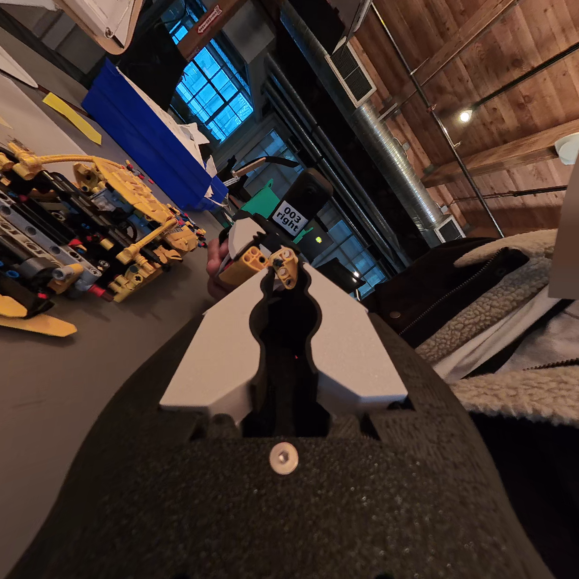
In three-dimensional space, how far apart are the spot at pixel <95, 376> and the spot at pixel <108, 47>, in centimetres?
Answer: roughly 51.2 centimetres
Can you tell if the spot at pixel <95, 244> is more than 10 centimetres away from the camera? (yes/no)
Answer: yes
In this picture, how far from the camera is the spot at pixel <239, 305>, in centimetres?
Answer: roughly 9.9 centimetres
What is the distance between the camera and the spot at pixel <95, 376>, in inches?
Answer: roughly 5.8 inches
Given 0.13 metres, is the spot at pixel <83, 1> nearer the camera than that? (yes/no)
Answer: no
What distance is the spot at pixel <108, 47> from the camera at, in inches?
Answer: roughly 14.8 inches
